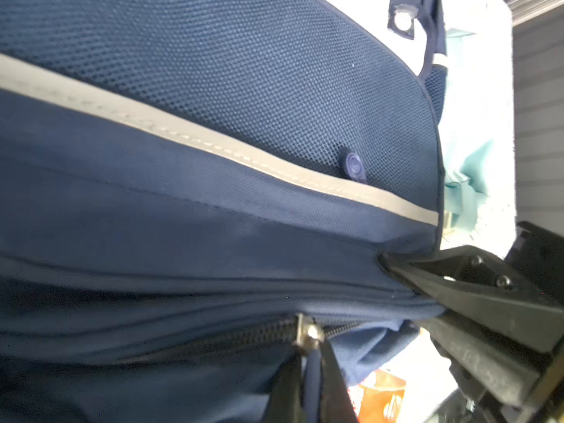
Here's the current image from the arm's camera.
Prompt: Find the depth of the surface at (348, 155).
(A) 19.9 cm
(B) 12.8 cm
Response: B

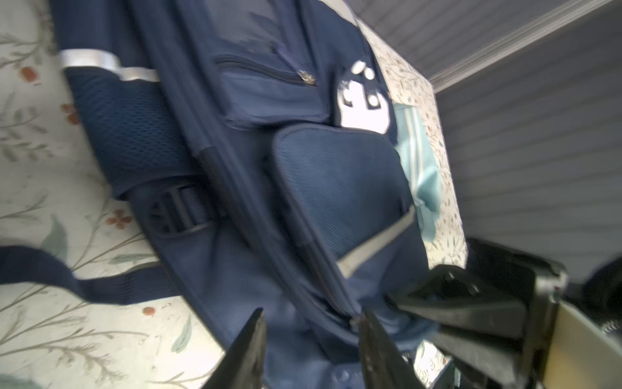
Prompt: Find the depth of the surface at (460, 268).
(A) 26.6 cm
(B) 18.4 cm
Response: B

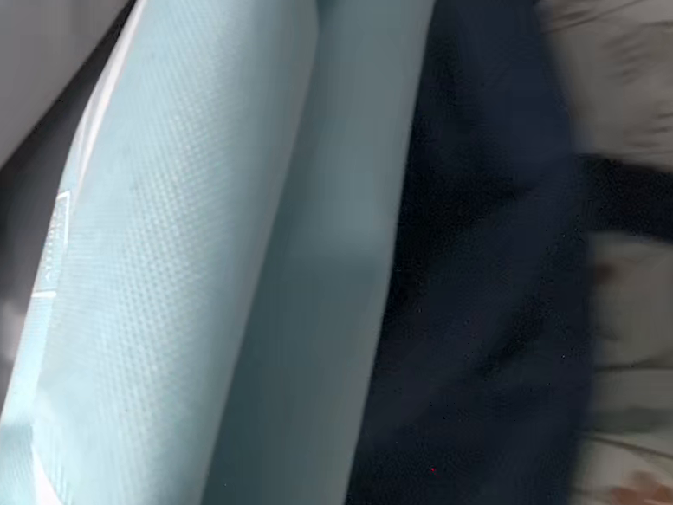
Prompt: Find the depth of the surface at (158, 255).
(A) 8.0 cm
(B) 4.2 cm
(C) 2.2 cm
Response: A

